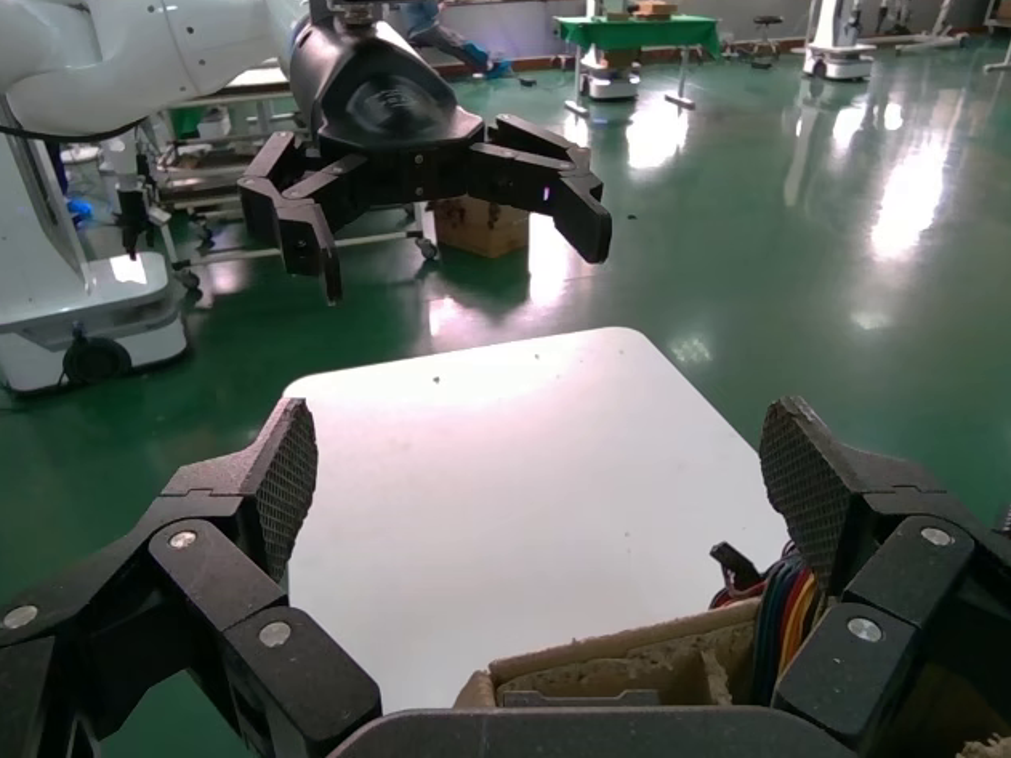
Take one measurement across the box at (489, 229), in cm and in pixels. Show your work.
True size ~ 41.4 cm
Opposite edges: (435, 217), (527, 239)
Size in pixels = sqrt((527 - 435)**2 + (239 - 217)**2) = 95 px
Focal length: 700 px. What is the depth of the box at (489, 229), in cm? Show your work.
Depth = focal length * true size / size in pixels = 700 * 41.4 / 95 = 305.1 cm
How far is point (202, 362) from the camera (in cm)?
226.4
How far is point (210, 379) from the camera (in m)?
2.182
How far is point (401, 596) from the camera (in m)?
0.665
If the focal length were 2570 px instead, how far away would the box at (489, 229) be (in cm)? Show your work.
Depth = focal length * true size / size in pixels = 2570 * 41.4 / 95 = 1120.0 cm
